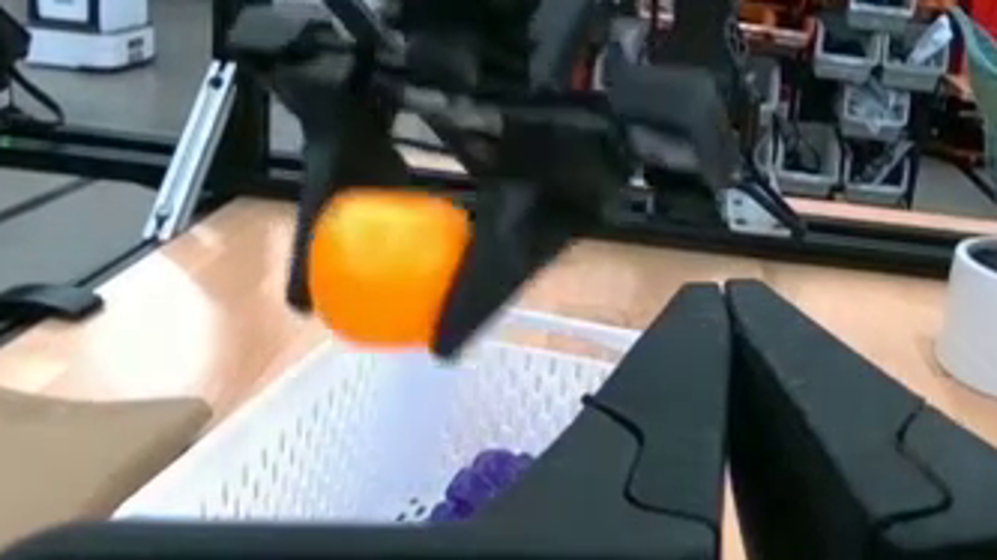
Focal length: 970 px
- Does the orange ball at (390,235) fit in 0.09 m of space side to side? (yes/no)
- Yes
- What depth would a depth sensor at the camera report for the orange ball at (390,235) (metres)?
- Maybe 0.29 m.
